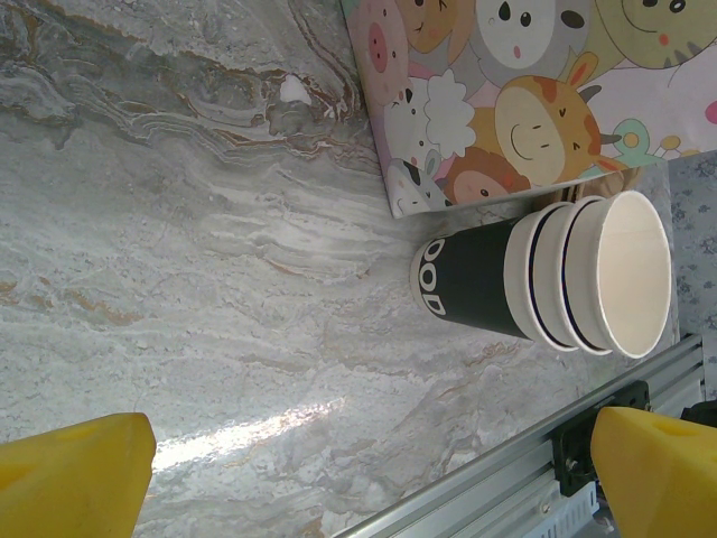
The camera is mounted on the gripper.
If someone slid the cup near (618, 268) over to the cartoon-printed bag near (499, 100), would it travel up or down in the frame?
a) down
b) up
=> b
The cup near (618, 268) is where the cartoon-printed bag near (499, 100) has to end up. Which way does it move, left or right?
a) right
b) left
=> a
